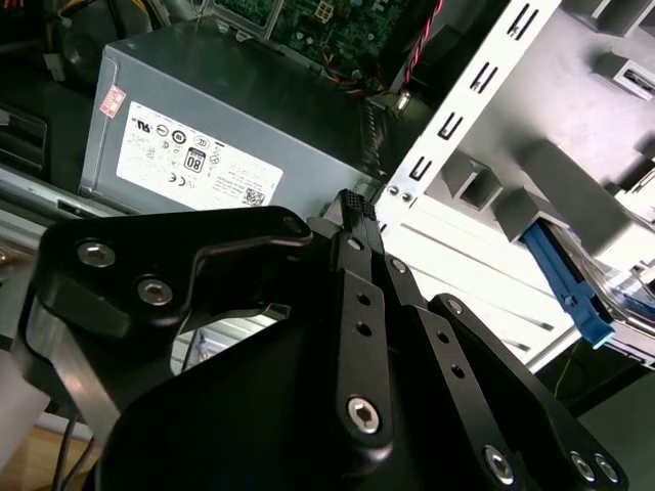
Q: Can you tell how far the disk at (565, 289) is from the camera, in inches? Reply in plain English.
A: The disk at (565, 289) sits 11.2 inches from the camera.
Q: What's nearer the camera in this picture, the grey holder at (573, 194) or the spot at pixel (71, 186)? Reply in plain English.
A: Of the grey holder at (573, 194) and the spot at pixel (71, 186), nearest the camera position is the spot at pixel (71, 186).
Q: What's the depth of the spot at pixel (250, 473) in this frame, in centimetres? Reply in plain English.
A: The range from the camera to the spot at pixel (250, 473) is 5.7 centimetres.
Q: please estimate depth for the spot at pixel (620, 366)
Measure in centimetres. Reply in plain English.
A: From the lens, the spot at pixel (620, 366) is about 161.2 centimetres away.
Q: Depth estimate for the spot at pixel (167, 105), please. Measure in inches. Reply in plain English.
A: The spot at pixel (167, 105) appears at a camera distance of 7.4 inches.
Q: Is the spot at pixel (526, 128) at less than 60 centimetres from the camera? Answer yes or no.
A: yes
